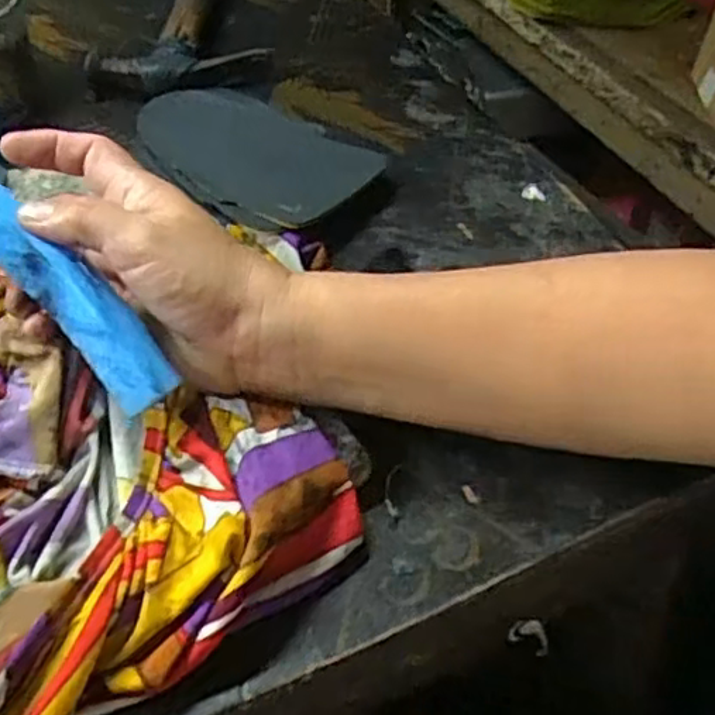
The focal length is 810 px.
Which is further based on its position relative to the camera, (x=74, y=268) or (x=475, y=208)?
(x=475, y=208)

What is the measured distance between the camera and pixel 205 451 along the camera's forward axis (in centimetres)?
31.7

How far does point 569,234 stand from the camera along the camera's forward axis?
44.9cm

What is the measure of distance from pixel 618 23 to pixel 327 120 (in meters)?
0.76

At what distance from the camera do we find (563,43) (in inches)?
43.35

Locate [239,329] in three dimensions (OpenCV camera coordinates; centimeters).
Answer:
(-4.6, -1.1, 31.3)

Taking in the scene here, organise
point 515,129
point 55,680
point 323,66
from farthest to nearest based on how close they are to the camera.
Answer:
point 515,129
point 323,66
point 55,680

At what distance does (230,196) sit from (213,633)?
0.23 m

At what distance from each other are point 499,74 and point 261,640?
112.8cm

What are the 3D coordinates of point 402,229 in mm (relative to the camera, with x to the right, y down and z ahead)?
(25, -72, 450)

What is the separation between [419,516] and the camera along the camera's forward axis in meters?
0.34

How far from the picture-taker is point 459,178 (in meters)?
0.48

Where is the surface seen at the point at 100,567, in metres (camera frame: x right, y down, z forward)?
(-0.092, 0.074, 0.293)

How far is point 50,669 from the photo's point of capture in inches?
10.92

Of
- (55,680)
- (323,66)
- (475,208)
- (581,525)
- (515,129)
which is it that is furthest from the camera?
(515,129)

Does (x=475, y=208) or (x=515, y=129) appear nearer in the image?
(x=475, y=208)

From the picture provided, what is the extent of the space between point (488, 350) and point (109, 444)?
0.15 meters

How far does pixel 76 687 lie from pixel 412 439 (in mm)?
160

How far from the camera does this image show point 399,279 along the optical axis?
1.071 ft

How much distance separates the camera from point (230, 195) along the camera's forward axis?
0.44 meters

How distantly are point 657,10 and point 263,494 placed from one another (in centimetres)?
102.6

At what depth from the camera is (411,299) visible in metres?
0.32
